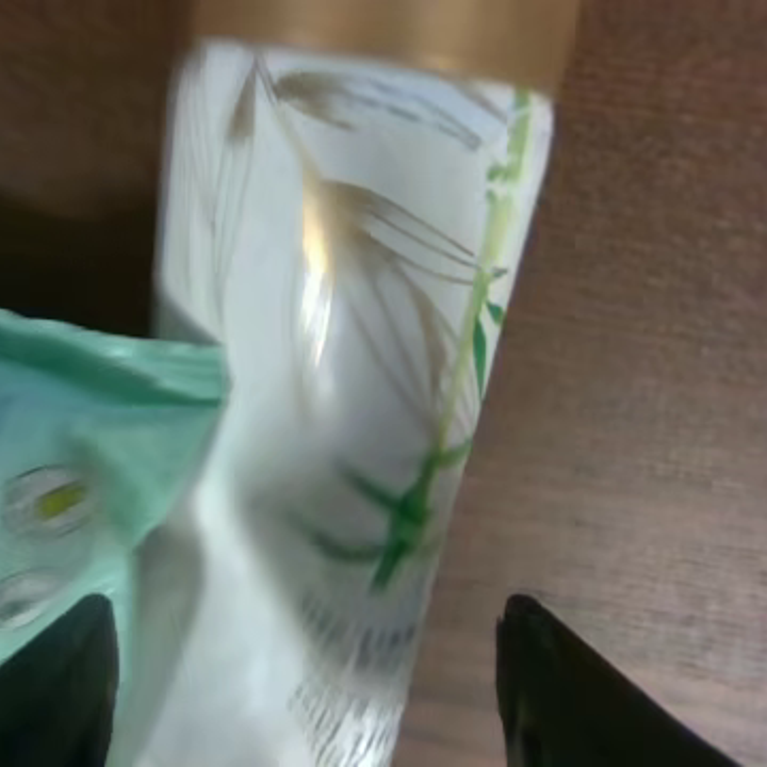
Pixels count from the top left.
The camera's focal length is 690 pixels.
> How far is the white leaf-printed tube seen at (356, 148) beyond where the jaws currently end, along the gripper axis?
1.9 cm
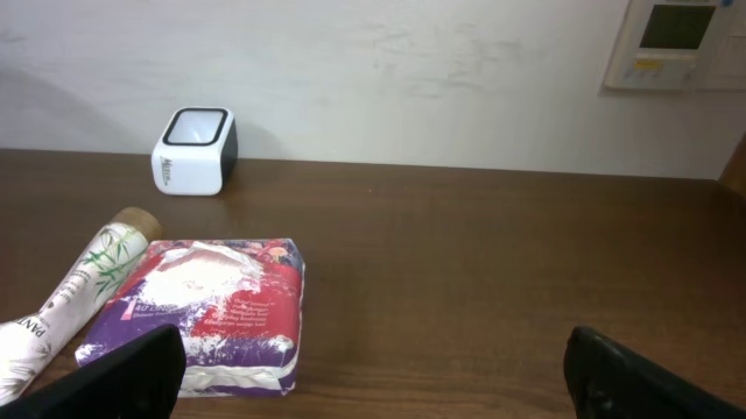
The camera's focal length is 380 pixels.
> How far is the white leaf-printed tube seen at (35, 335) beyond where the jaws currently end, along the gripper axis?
12.5 cm
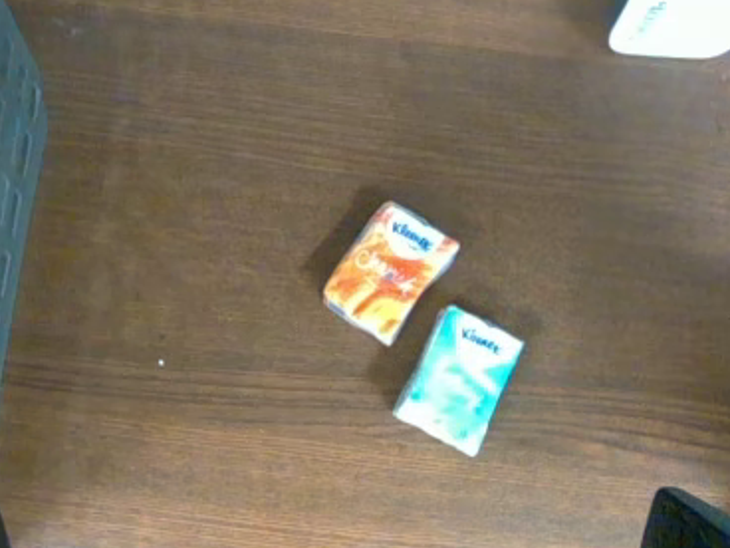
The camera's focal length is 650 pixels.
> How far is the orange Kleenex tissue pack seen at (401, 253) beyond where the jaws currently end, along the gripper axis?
30.1 cm
